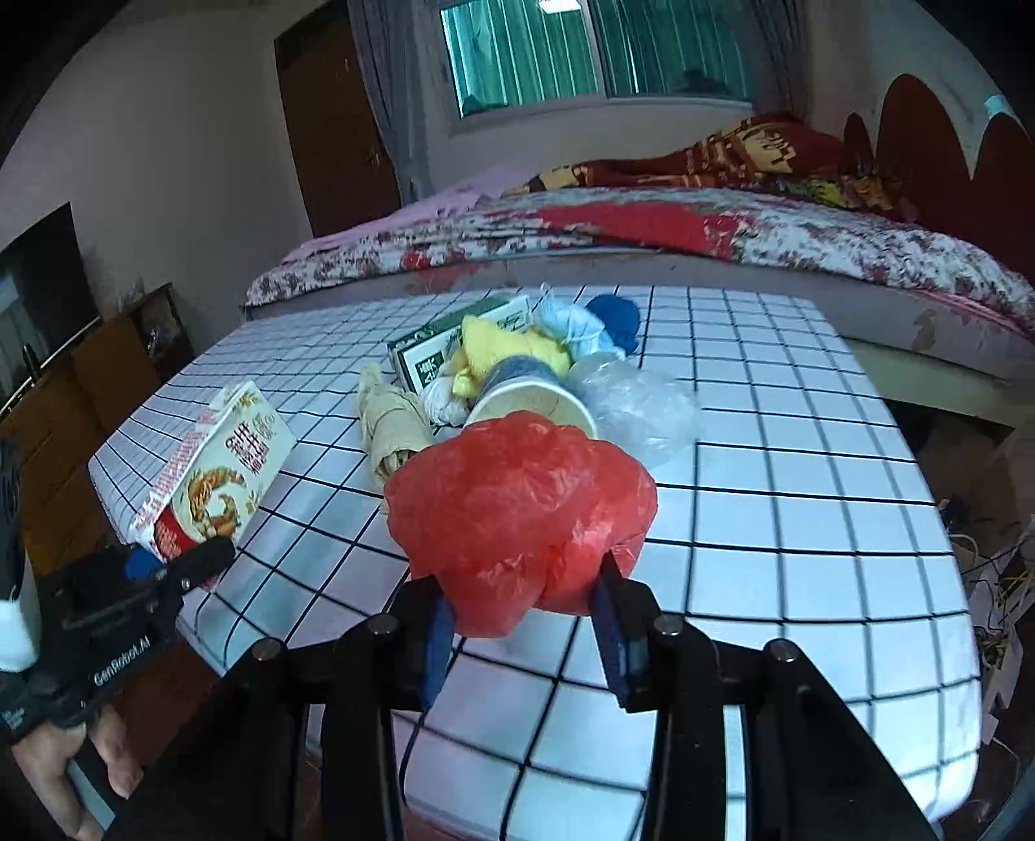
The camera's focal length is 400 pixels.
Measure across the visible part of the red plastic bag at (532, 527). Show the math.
Actual span ≈ 6.6 cm
Opposite edges: (478, 422), (577, 613)
Apparent span = √((577 - 478)² + (613 - 422)²) = 215 px
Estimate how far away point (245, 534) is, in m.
0.233
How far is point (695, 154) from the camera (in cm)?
111.0
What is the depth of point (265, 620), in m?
0.175
